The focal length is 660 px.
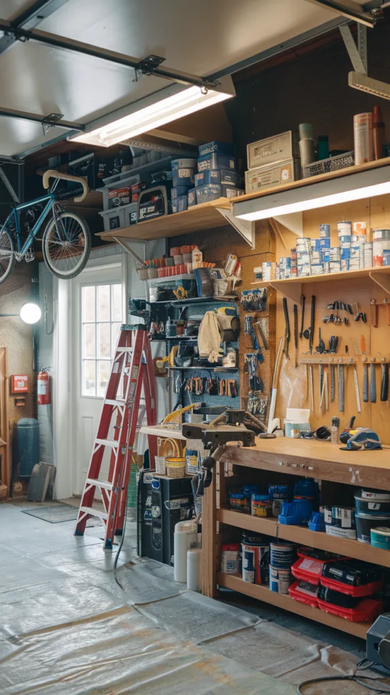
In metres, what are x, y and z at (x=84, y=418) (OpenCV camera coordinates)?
(-1.16, 0.74, 6.96)

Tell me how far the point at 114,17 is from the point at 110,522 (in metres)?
3.60

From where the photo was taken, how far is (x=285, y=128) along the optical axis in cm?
477

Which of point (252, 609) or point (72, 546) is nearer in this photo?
point (252, 609)

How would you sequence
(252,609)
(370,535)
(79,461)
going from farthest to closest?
(79,461) > (252,609) > (370,535)

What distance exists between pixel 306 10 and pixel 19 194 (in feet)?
15.8

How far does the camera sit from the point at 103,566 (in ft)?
15.3

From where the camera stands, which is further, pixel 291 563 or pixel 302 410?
pixel 302 410

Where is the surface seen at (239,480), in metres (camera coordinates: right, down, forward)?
(0.28, 0.84, 4.22)

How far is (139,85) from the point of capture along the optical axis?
342 cm

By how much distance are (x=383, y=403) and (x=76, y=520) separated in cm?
326

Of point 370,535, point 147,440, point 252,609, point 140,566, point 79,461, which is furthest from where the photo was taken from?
point 79,461

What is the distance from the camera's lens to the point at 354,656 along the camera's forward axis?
3227 mm

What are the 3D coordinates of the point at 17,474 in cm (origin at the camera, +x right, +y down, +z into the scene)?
(-192, 138, 718)

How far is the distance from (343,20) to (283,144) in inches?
53.5

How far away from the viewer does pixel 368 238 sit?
4.07 meters

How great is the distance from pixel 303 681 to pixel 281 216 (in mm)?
2802

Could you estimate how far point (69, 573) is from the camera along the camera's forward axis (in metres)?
4.50

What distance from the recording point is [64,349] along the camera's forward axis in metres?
7.10

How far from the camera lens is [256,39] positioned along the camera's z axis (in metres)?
3.01

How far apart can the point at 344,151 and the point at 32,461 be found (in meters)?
4.74

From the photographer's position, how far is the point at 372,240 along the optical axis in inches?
158
